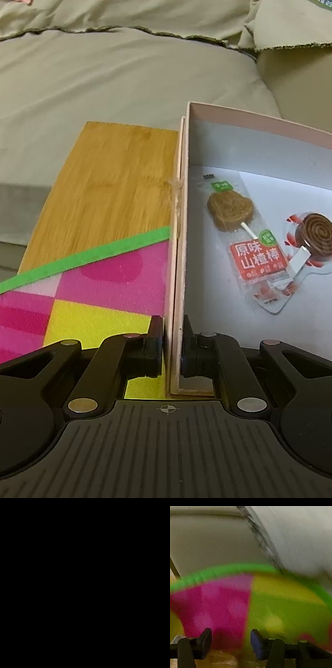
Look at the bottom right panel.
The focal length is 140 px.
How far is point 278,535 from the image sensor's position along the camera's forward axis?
112 mm

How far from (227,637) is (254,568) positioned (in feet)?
0.275

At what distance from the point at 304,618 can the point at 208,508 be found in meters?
0.163

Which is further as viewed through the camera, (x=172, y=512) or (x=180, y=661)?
(x=172, y=512)

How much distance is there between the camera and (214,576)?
177 millimetres

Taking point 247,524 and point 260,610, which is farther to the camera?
point 260,610

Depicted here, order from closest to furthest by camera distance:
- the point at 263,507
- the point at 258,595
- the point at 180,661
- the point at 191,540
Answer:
the point at 180,661, the point at 263,507, the point at 191,540, the point at 258,595

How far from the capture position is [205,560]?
162 mm

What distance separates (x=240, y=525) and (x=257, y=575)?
0.240 feet

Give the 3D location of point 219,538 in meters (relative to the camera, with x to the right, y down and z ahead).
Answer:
(-0.030, -0.048, 0.132)

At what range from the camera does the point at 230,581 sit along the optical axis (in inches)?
7.01

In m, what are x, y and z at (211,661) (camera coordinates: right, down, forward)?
(-0.042, 0.083, 0.141)

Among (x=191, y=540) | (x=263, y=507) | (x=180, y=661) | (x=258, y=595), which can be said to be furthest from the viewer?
(x=258, y=595)

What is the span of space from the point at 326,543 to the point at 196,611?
0.524 feet

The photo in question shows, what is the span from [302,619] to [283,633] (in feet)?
0.106

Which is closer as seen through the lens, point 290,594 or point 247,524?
point 247,524

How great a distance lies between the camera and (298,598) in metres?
0.182

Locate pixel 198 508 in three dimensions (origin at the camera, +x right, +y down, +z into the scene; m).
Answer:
(-0.042, -0.068, 0.103)

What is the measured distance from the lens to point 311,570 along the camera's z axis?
129mm

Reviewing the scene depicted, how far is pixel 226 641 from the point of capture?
0.504 ft

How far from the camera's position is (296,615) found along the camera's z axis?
0.572 feet

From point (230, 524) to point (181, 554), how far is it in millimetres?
78

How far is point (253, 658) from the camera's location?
0.488 feet
